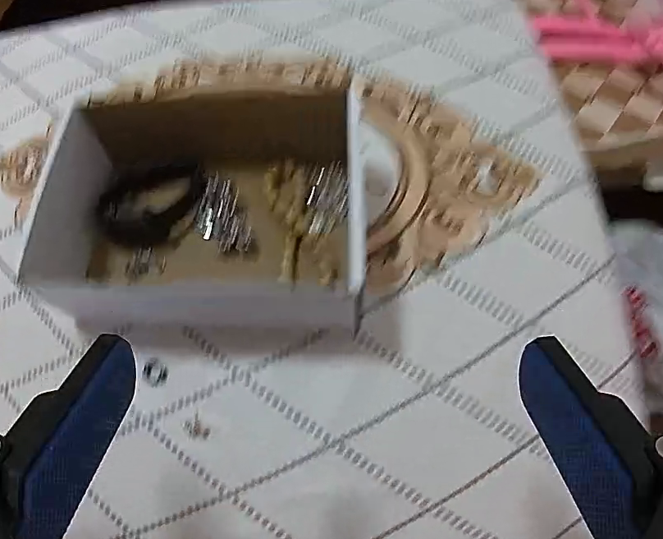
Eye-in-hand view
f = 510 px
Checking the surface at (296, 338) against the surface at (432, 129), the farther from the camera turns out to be the surface at (432, 129).
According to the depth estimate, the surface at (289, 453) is 26.1 cm from the camera.
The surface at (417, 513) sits 24.5 cm from the camera.
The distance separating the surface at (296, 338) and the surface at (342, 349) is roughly 2.7 cm.
